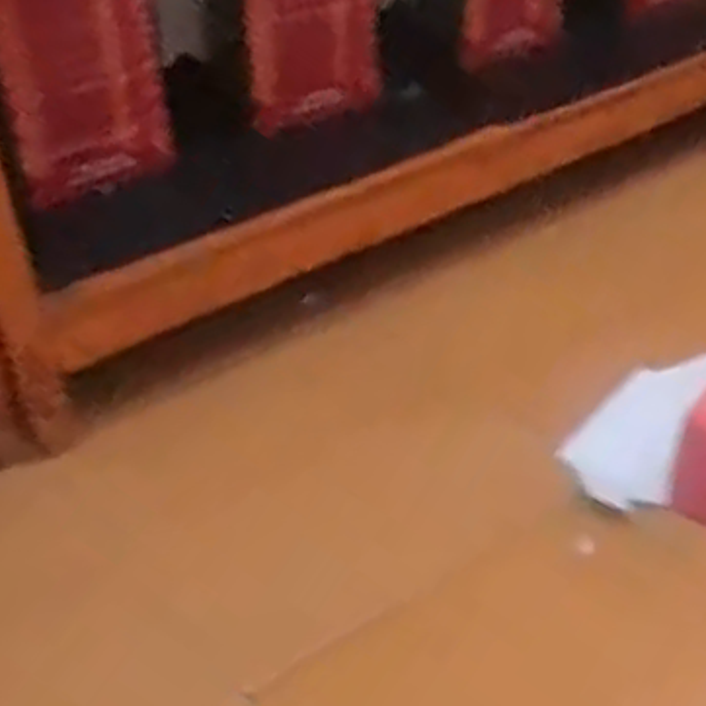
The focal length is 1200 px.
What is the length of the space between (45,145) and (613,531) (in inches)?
27.96

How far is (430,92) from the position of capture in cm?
156.9

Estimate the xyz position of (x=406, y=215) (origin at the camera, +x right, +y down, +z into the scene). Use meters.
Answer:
(0.063, -0.161, 1.404)

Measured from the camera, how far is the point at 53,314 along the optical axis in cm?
117.3

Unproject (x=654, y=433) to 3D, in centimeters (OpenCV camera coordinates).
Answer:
(28.5, 7.7, 111.3)

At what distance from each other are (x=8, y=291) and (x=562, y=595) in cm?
57.1

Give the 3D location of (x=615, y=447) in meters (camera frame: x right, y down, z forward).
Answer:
(0.249, 0.090, 1.118)

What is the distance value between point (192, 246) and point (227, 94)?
10.42 inches

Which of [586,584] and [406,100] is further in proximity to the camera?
[406,100]

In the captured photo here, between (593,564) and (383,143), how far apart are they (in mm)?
715

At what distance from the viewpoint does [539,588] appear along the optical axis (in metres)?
1.013

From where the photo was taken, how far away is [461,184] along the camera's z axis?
1.433 metres

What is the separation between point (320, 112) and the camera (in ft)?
4.805

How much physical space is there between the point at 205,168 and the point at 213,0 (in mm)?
208

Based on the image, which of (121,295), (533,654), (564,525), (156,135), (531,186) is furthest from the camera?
(531,186)

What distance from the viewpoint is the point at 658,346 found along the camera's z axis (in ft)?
4.500

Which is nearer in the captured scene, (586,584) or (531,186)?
(586,584)

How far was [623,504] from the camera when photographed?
1.099m

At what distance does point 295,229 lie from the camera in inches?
52.60

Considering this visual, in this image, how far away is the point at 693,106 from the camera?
5.314ft

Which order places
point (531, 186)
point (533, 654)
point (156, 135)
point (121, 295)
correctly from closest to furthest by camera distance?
point (533, 654) → point (121, 295) → point (156, 135) → point (531, 186)

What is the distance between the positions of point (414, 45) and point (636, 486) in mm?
696

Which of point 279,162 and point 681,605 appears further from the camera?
point 279,162
